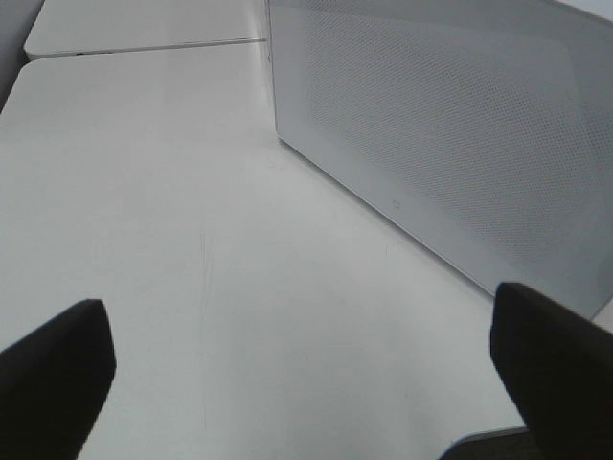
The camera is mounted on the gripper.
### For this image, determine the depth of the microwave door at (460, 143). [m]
approx. 0.331 meters

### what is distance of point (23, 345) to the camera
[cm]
approx. 9.3 centimeters

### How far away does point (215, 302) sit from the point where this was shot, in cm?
approx. 39.8 centimeters

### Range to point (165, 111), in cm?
approx. 58.0 centimeters

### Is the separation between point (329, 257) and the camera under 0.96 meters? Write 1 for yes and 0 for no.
1

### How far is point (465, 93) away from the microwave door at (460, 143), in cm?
approx. 3.8 centimeters

